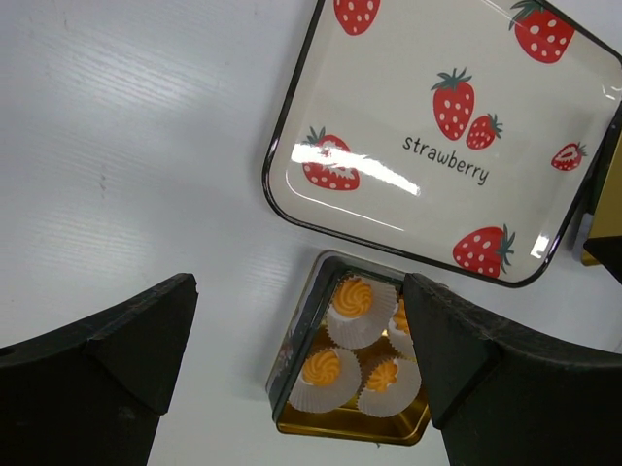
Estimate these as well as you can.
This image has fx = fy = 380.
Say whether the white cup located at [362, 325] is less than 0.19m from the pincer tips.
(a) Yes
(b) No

(b) No

